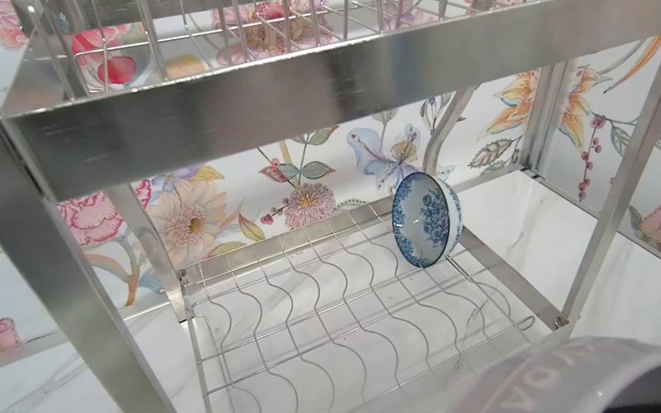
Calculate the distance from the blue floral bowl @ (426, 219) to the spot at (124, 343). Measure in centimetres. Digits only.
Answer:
44.7
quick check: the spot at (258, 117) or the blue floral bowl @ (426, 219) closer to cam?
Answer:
spot at (258, 117)
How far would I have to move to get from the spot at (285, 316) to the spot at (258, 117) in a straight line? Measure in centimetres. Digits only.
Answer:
37.7
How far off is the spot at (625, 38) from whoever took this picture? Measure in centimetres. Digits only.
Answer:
23.0
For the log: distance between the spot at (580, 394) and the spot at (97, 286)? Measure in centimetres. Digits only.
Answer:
18.1
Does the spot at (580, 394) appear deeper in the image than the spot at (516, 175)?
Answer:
no
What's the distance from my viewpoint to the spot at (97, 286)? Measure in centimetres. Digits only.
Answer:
17.2
